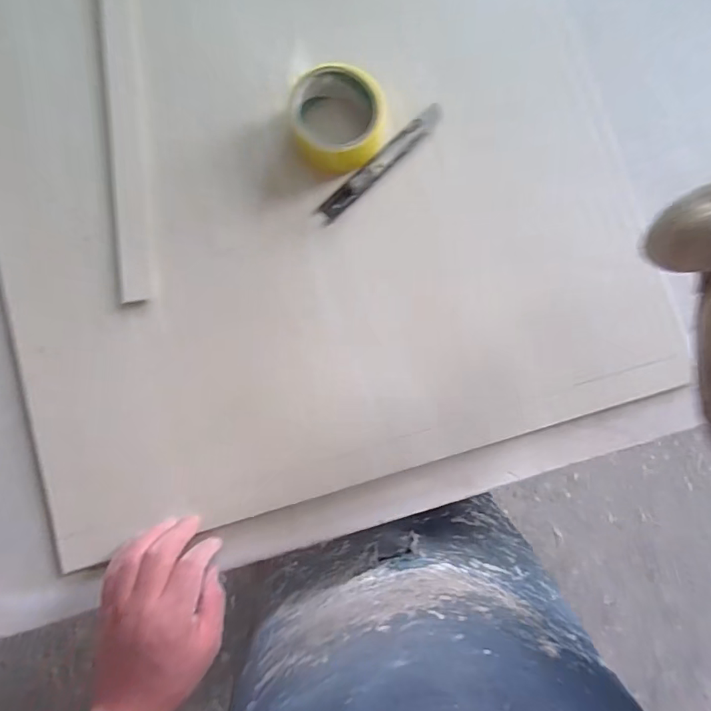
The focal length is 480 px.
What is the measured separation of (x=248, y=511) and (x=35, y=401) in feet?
0.735

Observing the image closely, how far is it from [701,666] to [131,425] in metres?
1.704

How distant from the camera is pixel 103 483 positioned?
1.449ft

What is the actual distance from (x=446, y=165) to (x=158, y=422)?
38.2 centimetres

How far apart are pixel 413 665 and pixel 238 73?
529 millimetres

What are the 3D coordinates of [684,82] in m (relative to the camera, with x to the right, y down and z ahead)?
(0.350, -0.291, 0.508)

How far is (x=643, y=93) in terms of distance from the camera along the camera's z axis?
1.650 feet

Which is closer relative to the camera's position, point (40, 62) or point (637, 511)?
point (40, 62)

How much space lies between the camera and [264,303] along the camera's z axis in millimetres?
470

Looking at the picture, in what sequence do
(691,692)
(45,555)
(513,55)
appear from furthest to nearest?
(691,692) > (513,55) > (45,555)

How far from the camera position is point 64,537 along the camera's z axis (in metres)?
0.436

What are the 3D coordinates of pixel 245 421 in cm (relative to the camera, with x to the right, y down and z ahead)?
(-10.8, 6.4, 46.6)

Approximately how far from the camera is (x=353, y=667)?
287mm

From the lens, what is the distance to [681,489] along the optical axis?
4.544 ft

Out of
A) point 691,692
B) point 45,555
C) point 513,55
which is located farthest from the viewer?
point 691,692

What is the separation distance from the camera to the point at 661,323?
48.2cm

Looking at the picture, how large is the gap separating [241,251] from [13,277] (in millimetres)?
217

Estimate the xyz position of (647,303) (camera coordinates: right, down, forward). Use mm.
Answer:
(297, -53, 485)

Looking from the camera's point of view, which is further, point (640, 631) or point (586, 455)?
point (640, 631)

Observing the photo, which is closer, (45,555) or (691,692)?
(45,555)

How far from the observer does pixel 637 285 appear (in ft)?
1.597

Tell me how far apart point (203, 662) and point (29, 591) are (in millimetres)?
185

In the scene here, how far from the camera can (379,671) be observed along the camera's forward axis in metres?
0.270
